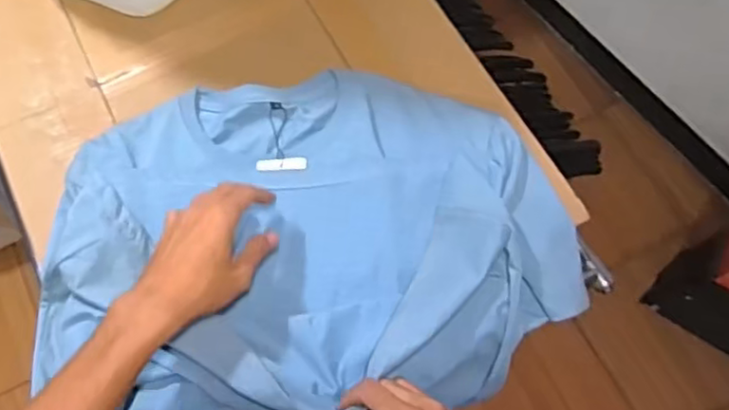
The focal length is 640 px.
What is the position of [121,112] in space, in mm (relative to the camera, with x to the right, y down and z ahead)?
(-267, -102, 694)

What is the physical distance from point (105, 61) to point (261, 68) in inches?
6.92

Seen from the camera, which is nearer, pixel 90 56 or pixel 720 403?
pixel 90 56

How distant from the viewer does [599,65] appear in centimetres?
182.1

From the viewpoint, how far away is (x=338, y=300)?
603 mm

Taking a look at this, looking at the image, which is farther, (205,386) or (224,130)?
(224,130)

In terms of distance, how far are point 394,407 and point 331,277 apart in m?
0.16

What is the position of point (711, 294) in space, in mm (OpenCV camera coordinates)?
(775, 204, 1499)

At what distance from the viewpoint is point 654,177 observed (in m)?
1.78

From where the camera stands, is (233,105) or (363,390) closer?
(363,390)

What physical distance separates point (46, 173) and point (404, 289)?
1.298 ft

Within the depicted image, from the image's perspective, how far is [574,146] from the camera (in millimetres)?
1027

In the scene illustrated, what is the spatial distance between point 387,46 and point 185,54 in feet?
0.74

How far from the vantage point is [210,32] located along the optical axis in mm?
735

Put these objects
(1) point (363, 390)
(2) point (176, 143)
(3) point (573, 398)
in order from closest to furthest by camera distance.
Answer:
(1) point (363, 390) → (2) point (176, 143) → (3) point (573, 398)

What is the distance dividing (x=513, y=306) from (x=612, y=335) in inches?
45.97

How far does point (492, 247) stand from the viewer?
580mm

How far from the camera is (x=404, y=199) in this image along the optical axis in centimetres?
64.3

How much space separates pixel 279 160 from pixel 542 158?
265 millimetres

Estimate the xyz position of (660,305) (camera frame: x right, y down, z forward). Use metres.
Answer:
(0.699, 0.240, 1.574)

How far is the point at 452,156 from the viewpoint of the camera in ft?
2.15

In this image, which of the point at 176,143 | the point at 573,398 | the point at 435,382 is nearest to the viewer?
the point at 435,382

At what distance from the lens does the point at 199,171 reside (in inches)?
25.72
